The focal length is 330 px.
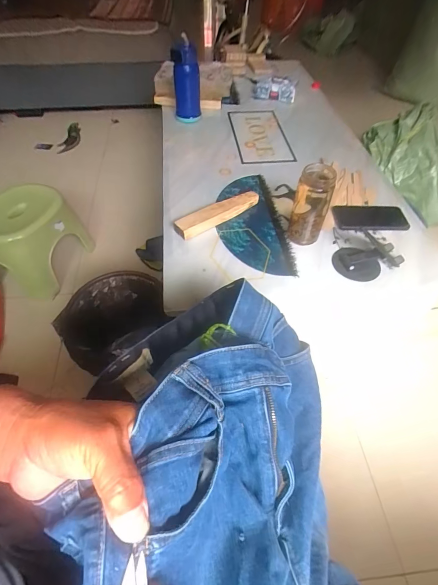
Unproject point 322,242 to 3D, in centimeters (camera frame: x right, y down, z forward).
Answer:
(22.5, -10.9, 71.6)

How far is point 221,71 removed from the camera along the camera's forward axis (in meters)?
1.26

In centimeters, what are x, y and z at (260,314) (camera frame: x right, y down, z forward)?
(4.8, 2.5, 38.1)

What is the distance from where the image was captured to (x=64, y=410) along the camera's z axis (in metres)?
0.24

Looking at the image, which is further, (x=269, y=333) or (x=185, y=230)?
(x=185, y=230)

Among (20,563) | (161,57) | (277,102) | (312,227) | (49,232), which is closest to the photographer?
(20,563)

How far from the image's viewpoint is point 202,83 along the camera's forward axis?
1149 mm

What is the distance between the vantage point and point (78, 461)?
22.1 centimetres

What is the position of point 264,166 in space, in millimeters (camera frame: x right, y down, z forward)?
(128, -357, 931)

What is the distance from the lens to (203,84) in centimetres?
114.6

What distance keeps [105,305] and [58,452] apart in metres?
0.62

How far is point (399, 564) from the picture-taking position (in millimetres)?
688

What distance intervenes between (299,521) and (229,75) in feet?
4.64

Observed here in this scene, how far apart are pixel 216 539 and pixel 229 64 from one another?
151.2 centimetres

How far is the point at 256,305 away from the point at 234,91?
1087 mm

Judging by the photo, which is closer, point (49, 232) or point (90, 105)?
point (49, 232)

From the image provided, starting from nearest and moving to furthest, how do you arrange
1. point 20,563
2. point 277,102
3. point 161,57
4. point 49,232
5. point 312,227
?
point 20,563 → point 312,227 → point 49,232 → point 277,102 → point 161,57

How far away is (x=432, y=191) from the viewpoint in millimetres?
1222

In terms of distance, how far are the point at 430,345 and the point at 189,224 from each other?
28.12 inches

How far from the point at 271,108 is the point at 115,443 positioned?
1.24m

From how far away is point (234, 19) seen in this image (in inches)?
82.42

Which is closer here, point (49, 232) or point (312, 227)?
point (312, 227)

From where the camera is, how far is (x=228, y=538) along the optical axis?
0.984 ft
